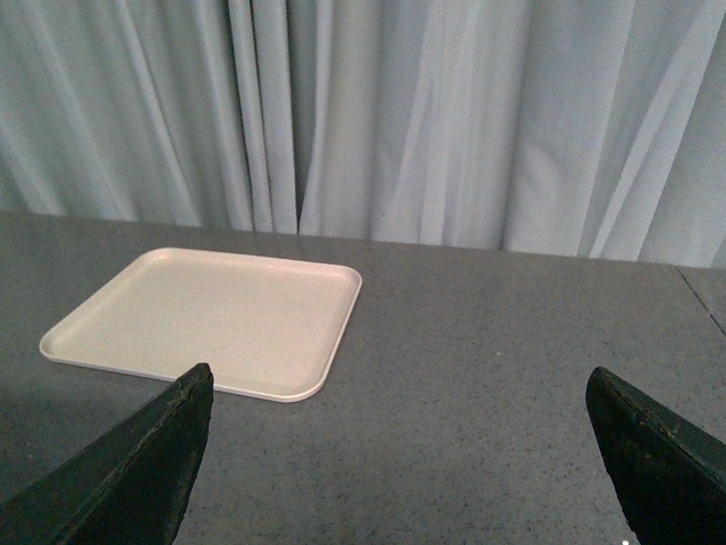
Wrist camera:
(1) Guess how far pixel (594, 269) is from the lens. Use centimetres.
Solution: 59 centimetres
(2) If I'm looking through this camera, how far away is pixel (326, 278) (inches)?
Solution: 23 inches
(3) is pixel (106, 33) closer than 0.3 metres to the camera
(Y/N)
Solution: N
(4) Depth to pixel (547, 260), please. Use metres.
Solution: 0.62 metres
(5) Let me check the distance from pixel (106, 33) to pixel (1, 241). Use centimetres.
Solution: 36 centimetres
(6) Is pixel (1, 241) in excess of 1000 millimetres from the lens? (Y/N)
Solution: N
